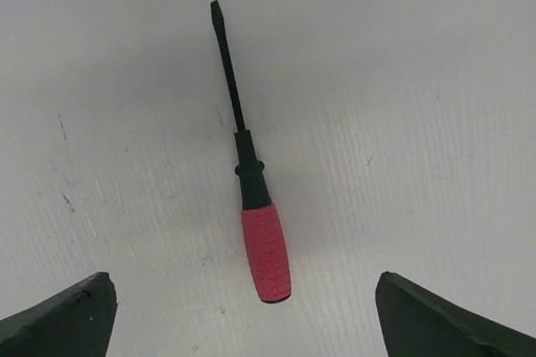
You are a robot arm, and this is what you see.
Query: In a straight line, how far is the screwdriver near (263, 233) from the fingertips?
Result: Something like 100 millimetres.
